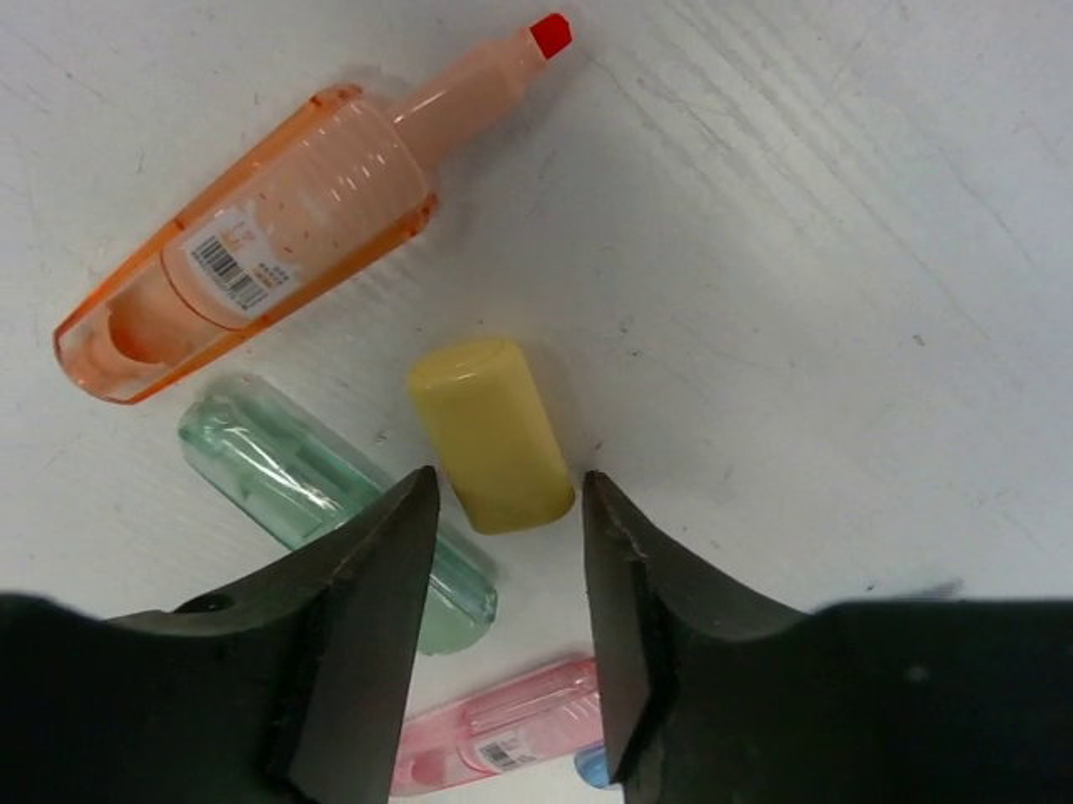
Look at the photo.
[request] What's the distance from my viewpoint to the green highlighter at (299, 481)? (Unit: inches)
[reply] About 5.6 inches
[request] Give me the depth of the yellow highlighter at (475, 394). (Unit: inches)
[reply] About 4.9 inches
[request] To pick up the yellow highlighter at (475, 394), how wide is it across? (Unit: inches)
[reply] About 0.9 inches
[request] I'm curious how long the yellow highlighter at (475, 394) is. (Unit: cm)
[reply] About 4.0 centimetres
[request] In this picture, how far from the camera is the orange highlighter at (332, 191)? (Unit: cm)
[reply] About 10.7 centimetres
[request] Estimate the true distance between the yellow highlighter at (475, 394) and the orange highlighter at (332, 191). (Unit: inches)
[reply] About 1.7 inches
